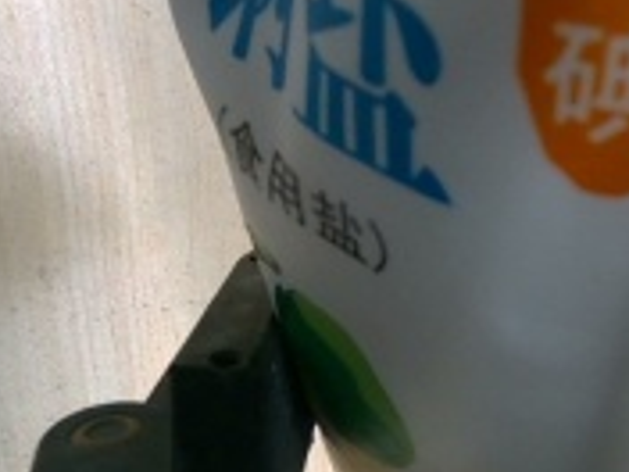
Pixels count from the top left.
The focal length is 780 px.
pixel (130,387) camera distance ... 19.3 centimetres.
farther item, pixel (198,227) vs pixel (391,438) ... Pixel (198,227).
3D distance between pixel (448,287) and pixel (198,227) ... 14.7 centimetres.
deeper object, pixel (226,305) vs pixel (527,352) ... Pixel (226,305).
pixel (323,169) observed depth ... 6.2 centimetres.
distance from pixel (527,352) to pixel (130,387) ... 14.9 centimetres.
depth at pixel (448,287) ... 6.0 centimetres.
